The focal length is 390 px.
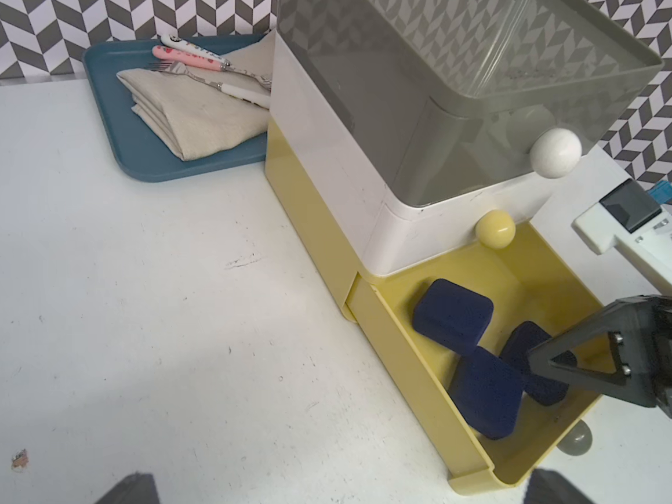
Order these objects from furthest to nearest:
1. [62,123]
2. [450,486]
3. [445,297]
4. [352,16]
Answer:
[62,123]
[445,297]
[450,486]
[352,16]

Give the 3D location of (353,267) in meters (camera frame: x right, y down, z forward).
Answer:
(0.014, 0.013, 0.318)

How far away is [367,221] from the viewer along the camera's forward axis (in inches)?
11.05

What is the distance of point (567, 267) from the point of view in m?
0.382

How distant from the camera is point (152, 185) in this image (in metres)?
0.392

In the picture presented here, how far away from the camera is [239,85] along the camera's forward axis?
48.5 cm

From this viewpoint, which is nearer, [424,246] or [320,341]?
[424,246]

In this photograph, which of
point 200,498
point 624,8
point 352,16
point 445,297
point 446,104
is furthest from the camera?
point 624,8

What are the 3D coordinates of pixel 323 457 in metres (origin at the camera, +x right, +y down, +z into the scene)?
(-0.010, 0.146, 0.291)

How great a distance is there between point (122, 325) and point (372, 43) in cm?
26.9

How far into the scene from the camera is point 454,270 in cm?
42.1

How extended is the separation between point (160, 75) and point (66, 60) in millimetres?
121

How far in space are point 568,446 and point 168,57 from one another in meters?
0.552

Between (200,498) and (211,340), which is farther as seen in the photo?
(211,340)

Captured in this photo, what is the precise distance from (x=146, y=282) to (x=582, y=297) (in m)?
0.399

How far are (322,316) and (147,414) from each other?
0.522 ft

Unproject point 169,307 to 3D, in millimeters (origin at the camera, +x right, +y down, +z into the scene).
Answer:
(-142, 45, 324)

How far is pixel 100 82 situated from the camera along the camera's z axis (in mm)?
444

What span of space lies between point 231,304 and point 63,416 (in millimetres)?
141

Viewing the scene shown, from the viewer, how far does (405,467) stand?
0.302 m

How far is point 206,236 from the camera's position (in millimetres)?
370

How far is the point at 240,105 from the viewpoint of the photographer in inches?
18.25

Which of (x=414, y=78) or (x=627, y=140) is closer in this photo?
(x=414, y=78)
